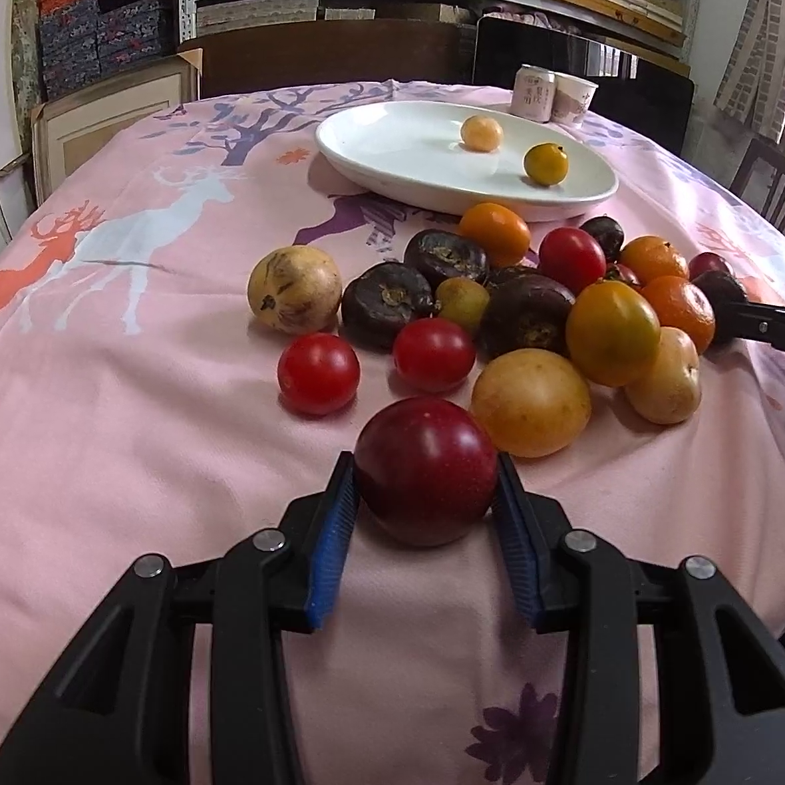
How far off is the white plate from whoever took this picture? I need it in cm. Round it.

34

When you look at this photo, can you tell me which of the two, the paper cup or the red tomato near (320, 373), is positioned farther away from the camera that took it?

paper cup

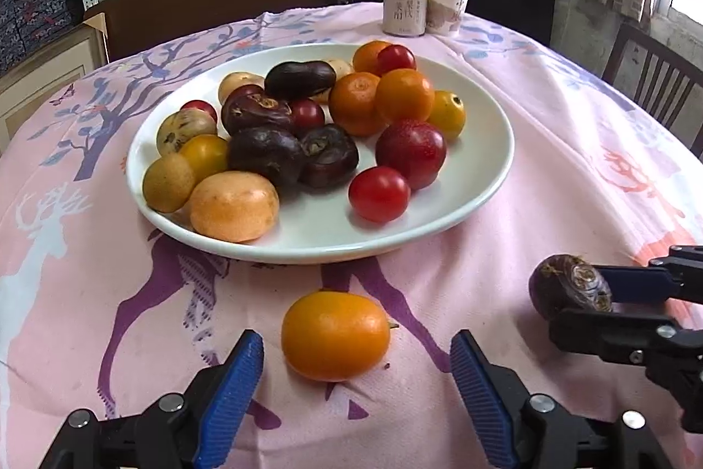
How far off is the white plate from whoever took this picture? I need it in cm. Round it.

17

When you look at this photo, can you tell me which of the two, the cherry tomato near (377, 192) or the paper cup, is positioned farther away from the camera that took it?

paper cup

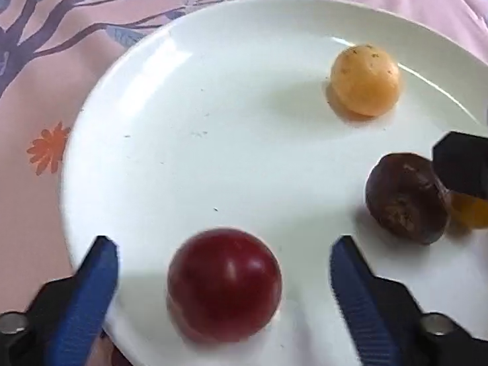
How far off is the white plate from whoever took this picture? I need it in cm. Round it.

22

